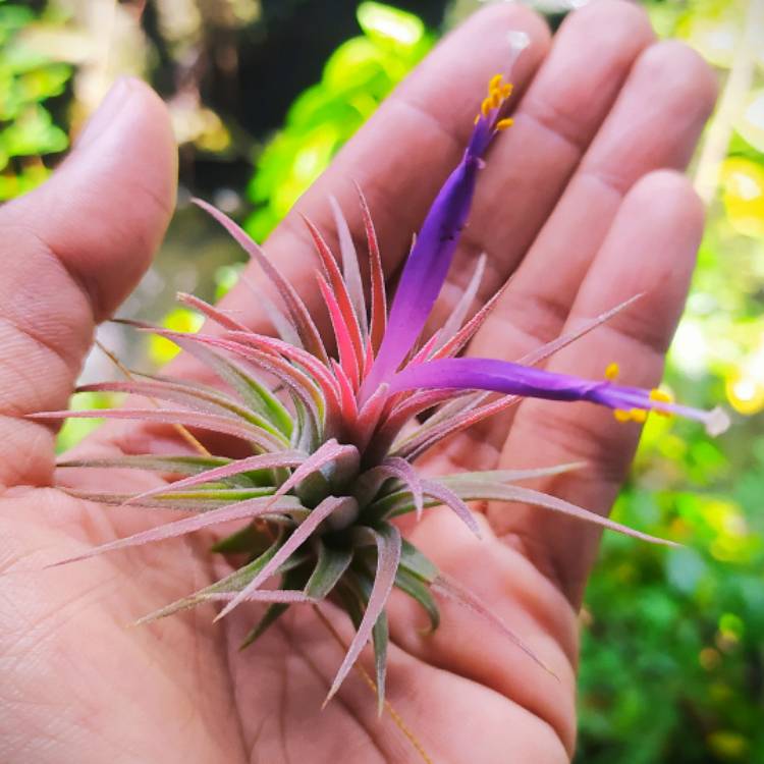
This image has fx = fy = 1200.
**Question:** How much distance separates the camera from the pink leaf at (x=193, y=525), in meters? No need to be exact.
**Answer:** 0.15 meters

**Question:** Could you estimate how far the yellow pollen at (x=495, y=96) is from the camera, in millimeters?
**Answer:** 168 millimeters

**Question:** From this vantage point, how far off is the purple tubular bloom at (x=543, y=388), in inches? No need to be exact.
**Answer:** 6 inches

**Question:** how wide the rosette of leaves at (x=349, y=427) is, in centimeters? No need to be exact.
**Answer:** 8 centimeters

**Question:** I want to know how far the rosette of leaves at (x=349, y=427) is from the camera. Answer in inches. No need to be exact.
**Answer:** 7 inches

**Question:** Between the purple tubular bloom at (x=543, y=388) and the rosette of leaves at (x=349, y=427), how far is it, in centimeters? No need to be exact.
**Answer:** 3 centimeters

